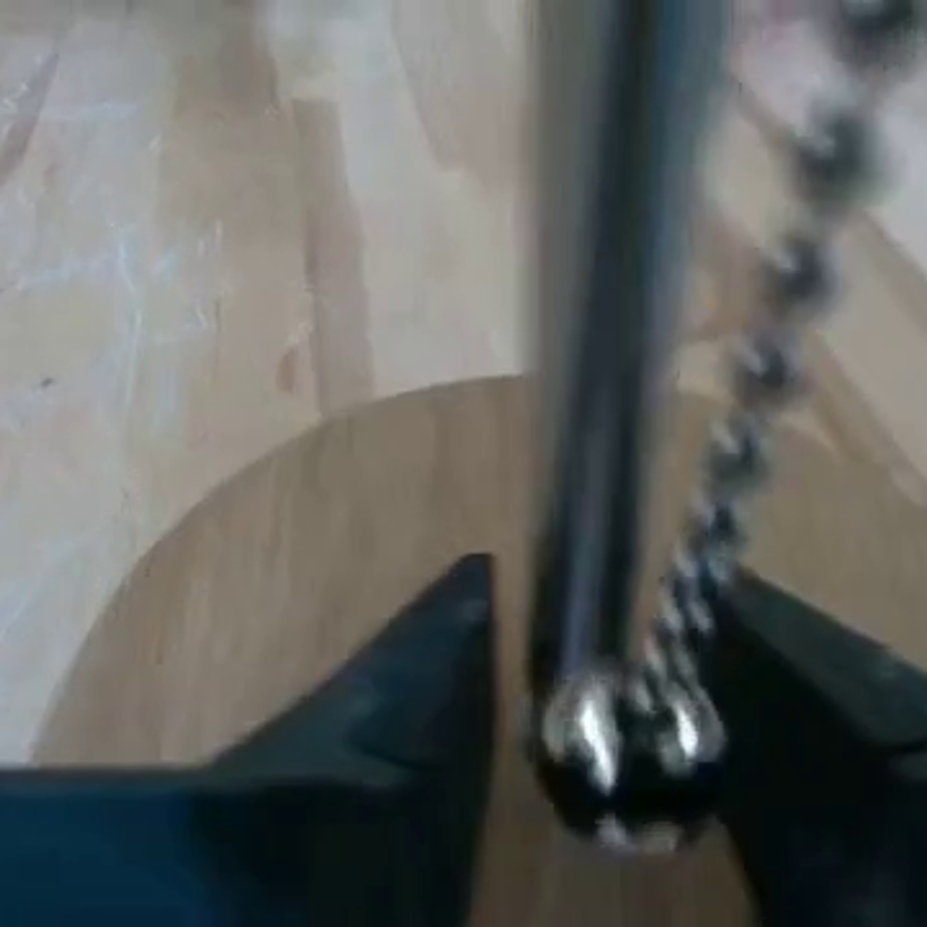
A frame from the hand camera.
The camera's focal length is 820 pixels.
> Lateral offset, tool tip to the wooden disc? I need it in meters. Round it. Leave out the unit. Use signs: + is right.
-0.04
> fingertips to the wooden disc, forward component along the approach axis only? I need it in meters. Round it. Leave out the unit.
0.07
